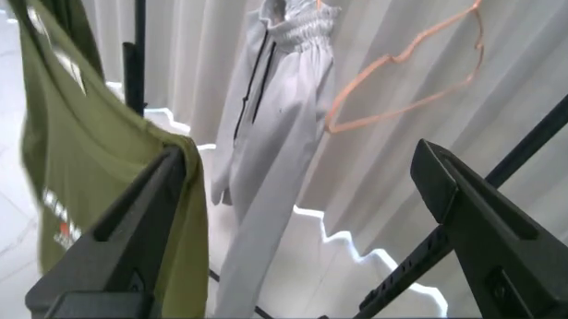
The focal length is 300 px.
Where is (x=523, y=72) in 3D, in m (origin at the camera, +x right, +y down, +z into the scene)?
(0.659, -0.240, 0.821)

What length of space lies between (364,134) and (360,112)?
0.274 feet

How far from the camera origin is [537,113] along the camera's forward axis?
0.851 metres

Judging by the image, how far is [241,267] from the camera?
0.481 meters

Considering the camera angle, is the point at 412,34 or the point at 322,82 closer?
the point at 322,82

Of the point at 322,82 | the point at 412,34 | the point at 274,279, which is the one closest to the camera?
the point at 322,82

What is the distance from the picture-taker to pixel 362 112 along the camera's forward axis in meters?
1.092

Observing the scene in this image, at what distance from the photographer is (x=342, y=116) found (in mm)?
1132

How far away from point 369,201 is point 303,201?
0.319 metres

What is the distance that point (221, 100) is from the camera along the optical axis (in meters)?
1.386

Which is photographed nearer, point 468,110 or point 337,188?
point 468,110

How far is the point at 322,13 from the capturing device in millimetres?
336

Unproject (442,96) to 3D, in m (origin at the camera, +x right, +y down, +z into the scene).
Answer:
(0.501, -0.200, 0.943)

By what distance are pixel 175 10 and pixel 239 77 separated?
0.849 metres

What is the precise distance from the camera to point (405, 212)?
119.0 cm

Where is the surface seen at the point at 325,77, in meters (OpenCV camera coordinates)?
(0.047, -0.093, 0.339)

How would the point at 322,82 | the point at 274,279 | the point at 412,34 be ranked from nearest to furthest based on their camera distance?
the point at 322,82, the point at 412,34, the point at 274,279

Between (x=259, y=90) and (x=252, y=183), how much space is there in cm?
15.4

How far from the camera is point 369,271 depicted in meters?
1.294

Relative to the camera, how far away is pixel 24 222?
40.28 inches

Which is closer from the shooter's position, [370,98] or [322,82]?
[322,82]

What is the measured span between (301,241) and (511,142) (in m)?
0.836

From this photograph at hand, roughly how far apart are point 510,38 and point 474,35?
8.5 cm
